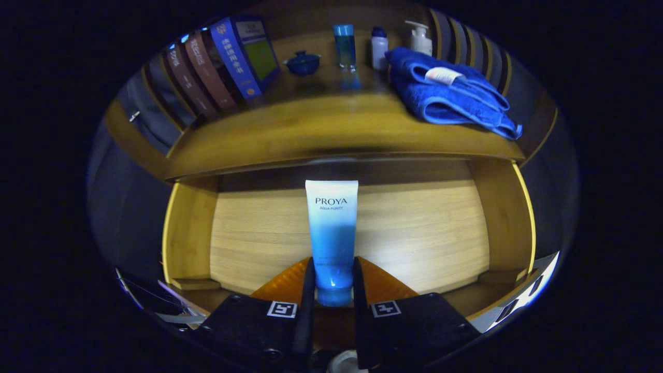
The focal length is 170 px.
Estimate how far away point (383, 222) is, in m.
0.207
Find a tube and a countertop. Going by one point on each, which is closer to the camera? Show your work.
Tube: pixel (332, 232), depth ≈ 10.9 cm
Countertop: pixel (321, 130), depth ≈ 15.4 cm
Comparison: 10.9 < 15.4
Answer: tube
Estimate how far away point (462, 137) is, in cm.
13.7
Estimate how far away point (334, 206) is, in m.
0.105
